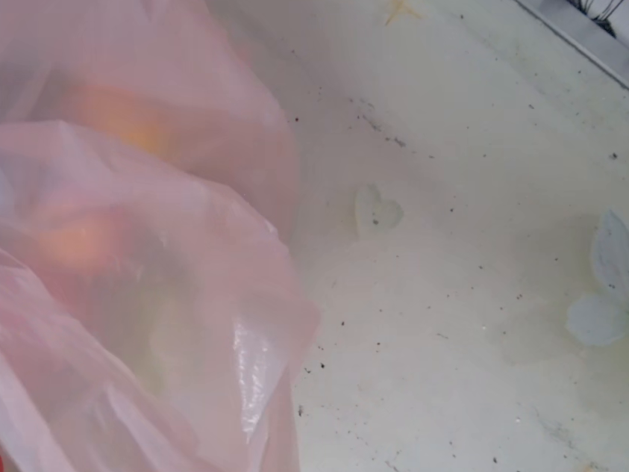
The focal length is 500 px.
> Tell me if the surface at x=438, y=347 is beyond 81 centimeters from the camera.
Nope
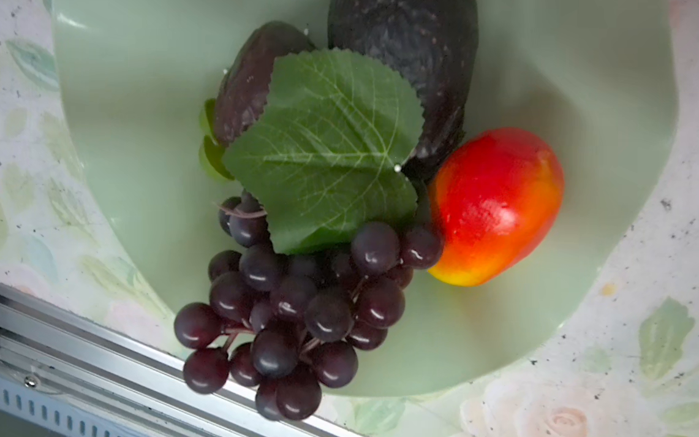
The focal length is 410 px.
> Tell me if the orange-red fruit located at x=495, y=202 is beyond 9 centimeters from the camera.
Yep
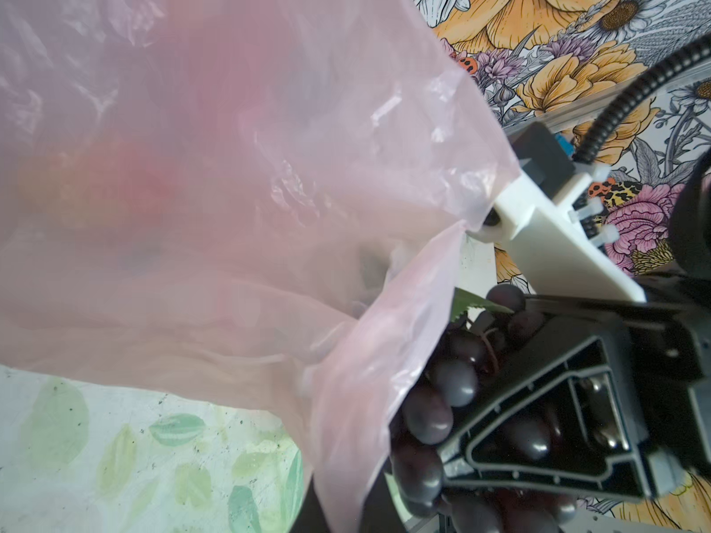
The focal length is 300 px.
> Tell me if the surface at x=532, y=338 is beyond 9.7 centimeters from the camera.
Yep
